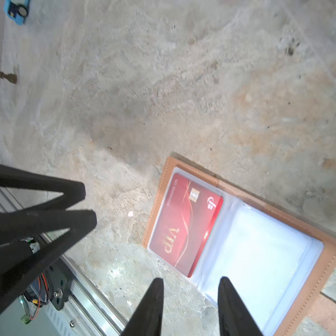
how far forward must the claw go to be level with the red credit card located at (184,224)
roughly 95 millimetres

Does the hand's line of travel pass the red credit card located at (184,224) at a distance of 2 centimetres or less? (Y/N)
N

